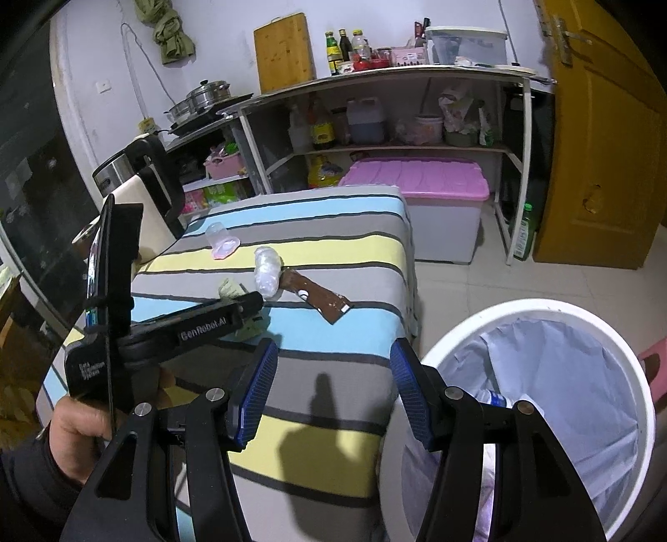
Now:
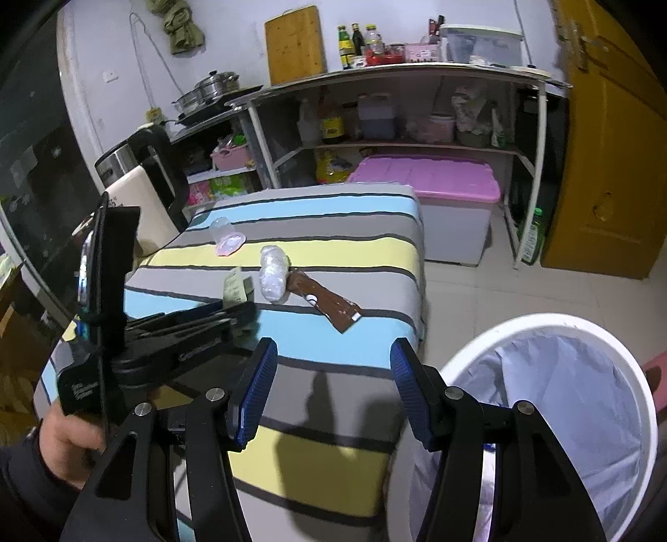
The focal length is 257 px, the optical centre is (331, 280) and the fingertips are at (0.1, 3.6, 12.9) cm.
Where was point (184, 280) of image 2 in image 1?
[182, 283]
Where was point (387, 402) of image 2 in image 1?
[377, 386]
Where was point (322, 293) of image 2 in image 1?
[313, 288]
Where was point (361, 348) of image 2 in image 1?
[351, 337]
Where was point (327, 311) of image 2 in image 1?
[318, 305]
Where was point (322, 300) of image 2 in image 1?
[313, 295]
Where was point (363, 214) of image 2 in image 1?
[352, 214]
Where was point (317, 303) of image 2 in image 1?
[308, 298]
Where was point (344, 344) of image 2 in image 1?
[334, 334]
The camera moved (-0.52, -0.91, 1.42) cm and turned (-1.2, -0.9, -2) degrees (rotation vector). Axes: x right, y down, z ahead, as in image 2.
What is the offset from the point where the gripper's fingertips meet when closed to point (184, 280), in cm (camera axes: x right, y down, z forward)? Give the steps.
Match in image 1: (182, 283)
Lens distortion: too large to triangulate
Estimated depth ≈ 30.5 cm
Right of the camera ≈ -19.8 cm
Down from the camera ≈ 0.0 cm
Offset = (right, down, depth) − fingertips = (-19.8, 0.0, 30.5) − (0.1, 3.6, 12.9) = (-19.9, -3.6, 17.6) cm
Between the fingers? no
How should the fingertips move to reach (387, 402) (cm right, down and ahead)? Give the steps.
Match in image 1: (377, 386)
Lens distortion: too large to triangulate
Estimated depth ≈ 15.3 cm
Right of the camera ≈ 3.7 cm
Down from the camera ≈ 8.0 cm
Offset = (right, down, depth) − fingertips = (3.7, 8.0, 15.3) − (0.1, 3.6, 12.9) = (3.6, 4.4, 2.4) cm
Between the fingers? no
